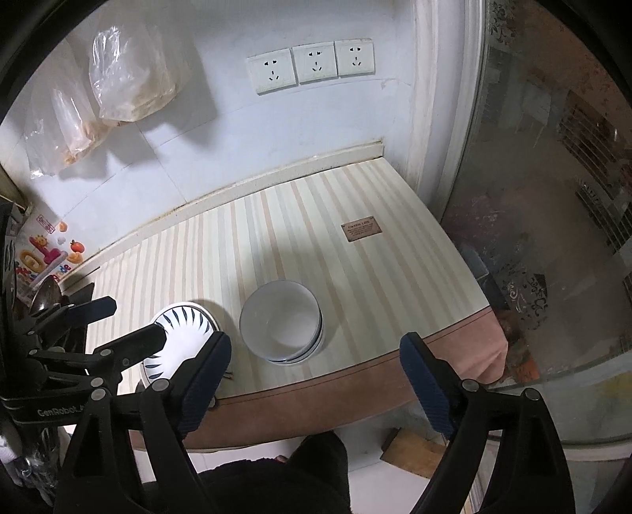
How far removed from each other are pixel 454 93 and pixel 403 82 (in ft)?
0.50

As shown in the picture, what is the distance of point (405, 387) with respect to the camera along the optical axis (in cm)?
32.7

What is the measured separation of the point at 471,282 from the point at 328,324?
278mm

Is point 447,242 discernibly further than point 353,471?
No

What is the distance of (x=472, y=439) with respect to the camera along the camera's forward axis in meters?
0.04

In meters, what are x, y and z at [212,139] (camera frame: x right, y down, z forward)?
(-0.227, -0.279, 0.453)

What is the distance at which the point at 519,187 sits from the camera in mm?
342

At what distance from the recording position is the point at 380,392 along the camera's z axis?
331 mm

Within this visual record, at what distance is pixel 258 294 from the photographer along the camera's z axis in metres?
0.34

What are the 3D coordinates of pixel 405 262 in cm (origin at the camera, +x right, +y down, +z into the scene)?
(16.7, -0.7, 43.6)

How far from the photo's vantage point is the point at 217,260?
50.4cm

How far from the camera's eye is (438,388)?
0.07 meters

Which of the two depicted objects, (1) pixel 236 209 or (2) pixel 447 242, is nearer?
(2) pixel 447 242

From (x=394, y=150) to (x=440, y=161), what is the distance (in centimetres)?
15.2

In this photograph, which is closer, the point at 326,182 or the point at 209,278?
the point at 209,278

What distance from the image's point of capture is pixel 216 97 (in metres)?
0.37

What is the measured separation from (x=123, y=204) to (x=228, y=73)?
0.42m
